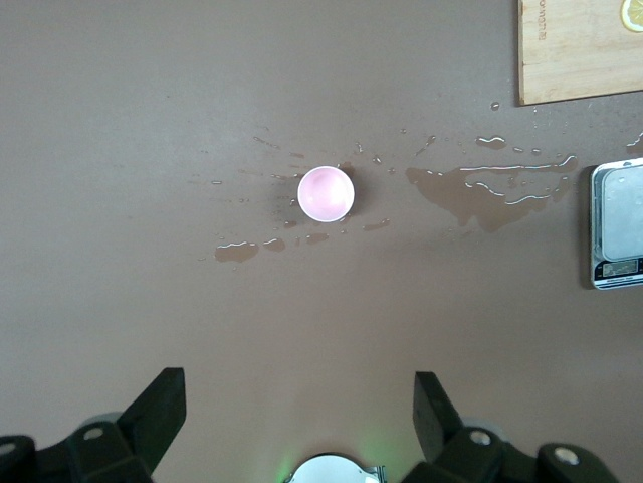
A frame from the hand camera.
> does the gripper need to shift left to line up with the pink cup located at [327, 191]
(A) Yes (B) No
(B) No
> Robot, how far up or down in your own frame do you need to shift to line up with the pink cup located at [327, 191]?
(A) up 0.106 m (B) down 0.106 m
(A) up 0.106 m
> How far in front of the end effector tip, along its axis, is the pink cup located at [327, 191]?
(A) 0.427 m (B) 0.797 m (C) 0.228 m
(A) 0.427 m
